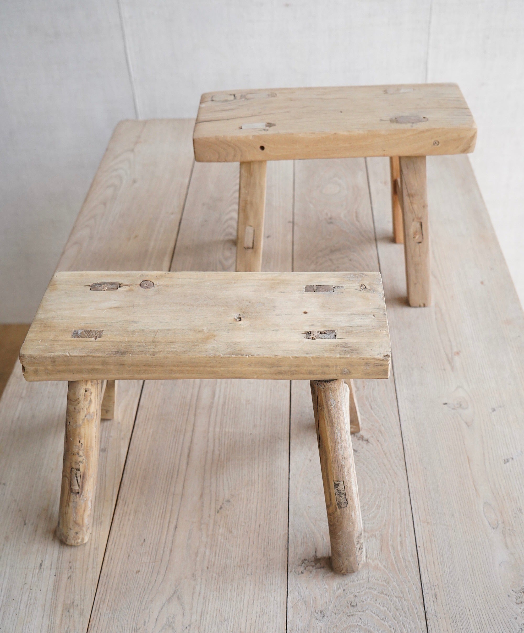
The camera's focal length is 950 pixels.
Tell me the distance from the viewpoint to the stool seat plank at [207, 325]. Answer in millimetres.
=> about 1075 mm
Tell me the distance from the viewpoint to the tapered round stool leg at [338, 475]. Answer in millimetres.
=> about 1082 mm
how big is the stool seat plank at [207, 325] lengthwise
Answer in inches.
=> about 15.7 in
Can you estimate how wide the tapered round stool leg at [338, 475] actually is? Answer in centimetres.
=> about 3.7 cm
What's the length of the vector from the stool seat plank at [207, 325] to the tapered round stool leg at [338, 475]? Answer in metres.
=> about 0.226 m
